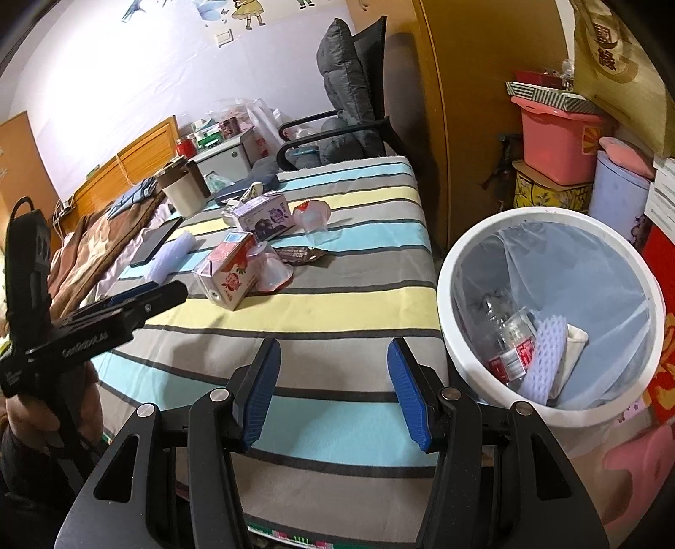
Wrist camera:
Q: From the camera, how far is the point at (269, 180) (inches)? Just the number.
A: 18.3
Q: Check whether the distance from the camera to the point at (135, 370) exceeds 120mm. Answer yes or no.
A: Yes
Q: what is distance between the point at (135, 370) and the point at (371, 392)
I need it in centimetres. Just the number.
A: 26.0
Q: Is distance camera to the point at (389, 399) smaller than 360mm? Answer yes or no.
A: Yes
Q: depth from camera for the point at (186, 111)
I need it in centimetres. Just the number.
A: 105.1
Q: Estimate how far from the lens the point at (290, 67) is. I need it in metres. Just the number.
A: 0.968
